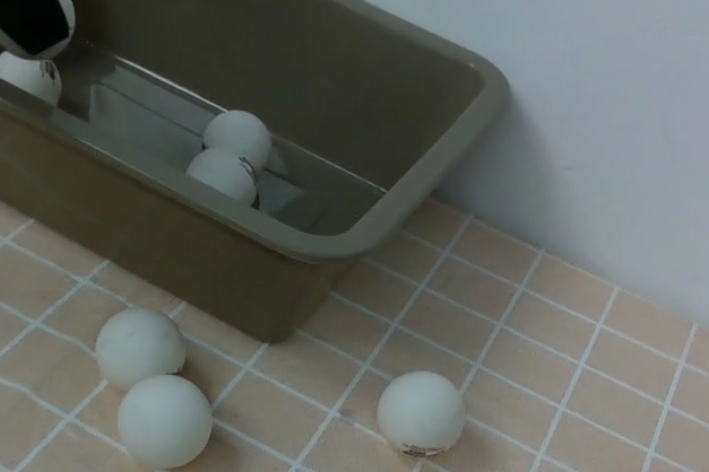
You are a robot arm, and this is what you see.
Operator: Is the breadth of the ball at (422, 408) smaller than 20 mm? (Y/N)
Robot: N
